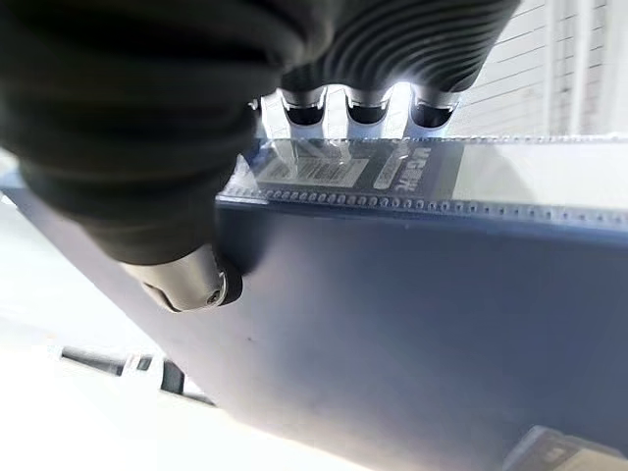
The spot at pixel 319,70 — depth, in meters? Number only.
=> 0.078
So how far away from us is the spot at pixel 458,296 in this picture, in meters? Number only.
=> 0.096
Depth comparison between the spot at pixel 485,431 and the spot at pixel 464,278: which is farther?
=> spot at pixel 485,431
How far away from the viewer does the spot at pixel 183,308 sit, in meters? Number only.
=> 0.096
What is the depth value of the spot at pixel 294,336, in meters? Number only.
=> 0.129
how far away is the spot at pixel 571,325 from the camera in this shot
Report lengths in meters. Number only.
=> 0.087
